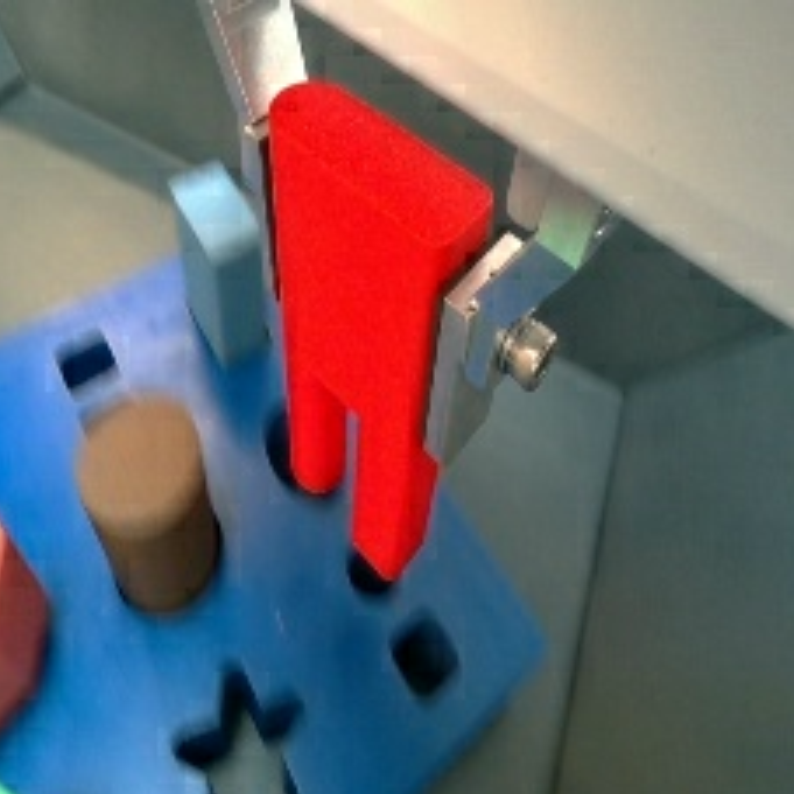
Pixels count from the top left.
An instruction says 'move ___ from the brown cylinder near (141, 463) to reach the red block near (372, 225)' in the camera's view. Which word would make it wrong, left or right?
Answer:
Left.
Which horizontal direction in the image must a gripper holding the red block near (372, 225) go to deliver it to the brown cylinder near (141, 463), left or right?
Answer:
Left.
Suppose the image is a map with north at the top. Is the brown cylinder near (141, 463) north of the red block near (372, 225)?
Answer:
No.
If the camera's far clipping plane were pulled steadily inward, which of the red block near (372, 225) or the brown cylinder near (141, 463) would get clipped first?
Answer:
The brown cylinder.
